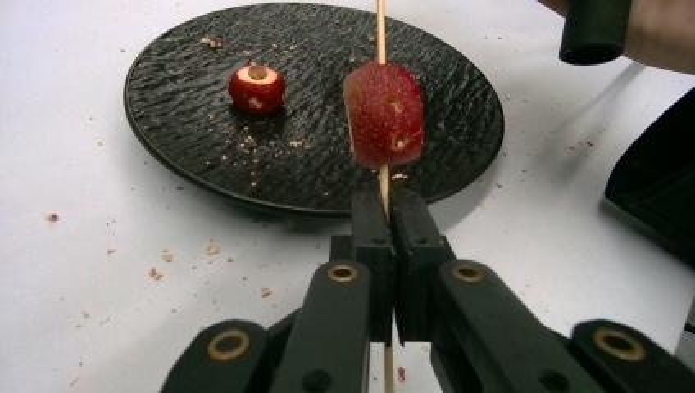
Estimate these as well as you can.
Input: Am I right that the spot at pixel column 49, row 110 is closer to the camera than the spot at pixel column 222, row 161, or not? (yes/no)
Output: No.
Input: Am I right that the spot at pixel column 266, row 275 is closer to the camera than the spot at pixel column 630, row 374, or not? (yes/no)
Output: No.
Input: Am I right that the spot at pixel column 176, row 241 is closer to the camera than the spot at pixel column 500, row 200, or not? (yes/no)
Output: Yes.
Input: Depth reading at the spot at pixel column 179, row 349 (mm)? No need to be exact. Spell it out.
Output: One hundred twenty-one millimetres.
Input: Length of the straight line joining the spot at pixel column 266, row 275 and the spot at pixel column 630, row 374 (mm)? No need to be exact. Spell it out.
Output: One hundred eighteen millimetres.
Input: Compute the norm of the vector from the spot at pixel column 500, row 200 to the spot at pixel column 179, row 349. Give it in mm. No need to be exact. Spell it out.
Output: One hundred sixty-two millimetres.
